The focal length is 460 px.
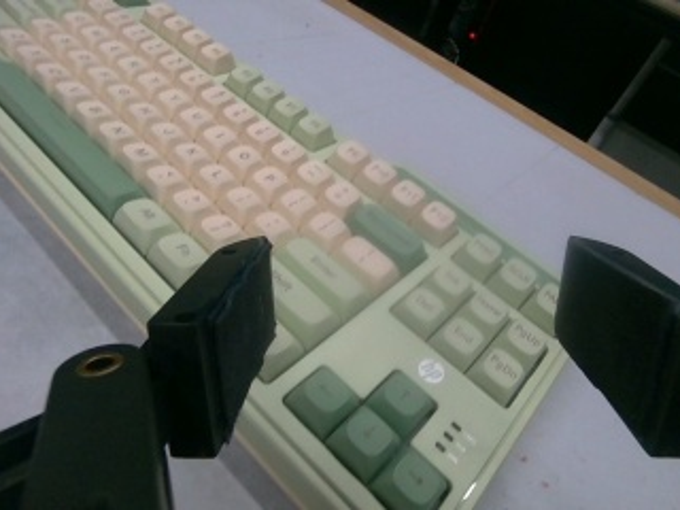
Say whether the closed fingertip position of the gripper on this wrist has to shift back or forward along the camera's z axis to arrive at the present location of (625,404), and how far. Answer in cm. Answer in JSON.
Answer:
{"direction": "back", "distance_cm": 3.6}

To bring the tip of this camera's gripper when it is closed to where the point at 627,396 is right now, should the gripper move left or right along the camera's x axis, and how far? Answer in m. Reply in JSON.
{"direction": "right", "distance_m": 0.031}

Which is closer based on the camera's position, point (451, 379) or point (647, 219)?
point (451, 379)

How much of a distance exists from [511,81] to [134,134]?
5.842 feet

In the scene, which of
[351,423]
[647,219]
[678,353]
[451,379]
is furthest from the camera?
[647,219]

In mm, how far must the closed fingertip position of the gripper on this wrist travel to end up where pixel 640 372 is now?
52

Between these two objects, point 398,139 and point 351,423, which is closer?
point 351,423

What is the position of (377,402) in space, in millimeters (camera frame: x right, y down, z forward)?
(13, 49, 153)

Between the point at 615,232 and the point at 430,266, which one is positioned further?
the point at 615,232

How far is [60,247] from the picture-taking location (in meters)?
0.202

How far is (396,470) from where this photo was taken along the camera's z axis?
13.5cm

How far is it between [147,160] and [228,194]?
0.039 metres

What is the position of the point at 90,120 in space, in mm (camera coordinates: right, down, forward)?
(-113, -62, 220)

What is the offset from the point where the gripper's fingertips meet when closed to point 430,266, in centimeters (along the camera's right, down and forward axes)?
(2.2, -0.1, 9.4)

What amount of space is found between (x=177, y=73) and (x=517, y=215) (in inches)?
8.97

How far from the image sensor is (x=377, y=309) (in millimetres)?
184

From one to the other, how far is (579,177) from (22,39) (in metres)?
0.385

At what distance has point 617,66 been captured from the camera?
1.396 m

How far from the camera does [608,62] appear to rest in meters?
1.417

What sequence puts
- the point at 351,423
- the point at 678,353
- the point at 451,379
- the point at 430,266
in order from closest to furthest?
1. the point at 678,353
2. the point at 351,423
3. the point at 451,379
4. the point at 430,266

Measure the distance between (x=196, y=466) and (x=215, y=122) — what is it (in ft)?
0.533

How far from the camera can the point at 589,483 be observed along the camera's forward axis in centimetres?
17.8

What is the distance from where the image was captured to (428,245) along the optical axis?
214mm

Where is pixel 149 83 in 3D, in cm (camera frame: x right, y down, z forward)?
(-9.9, -9.0, 25.1)

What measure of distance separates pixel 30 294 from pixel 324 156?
0.463 ft

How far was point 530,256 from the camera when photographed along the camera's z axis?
0.225m

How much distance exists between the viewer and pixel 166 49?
0.272m
